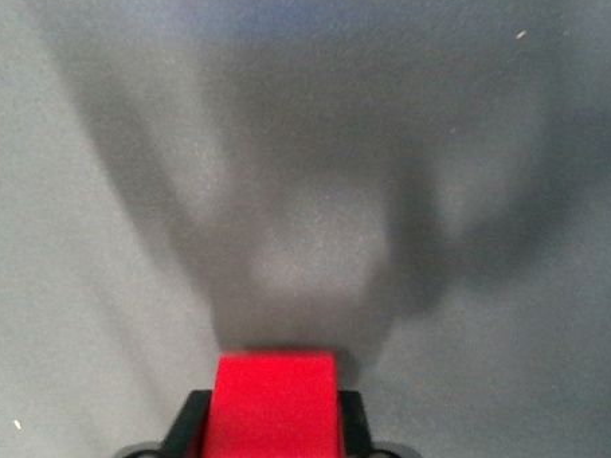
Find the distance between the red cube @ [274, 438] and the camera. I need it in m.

0.131

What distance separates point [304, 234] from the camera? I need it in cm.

14.1

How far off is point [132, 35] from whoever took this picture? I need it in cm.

11.8

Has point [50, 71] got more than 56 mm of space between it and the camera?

yes

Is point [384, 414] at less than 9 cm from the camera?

no

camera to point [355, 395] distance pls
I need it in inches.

6.0

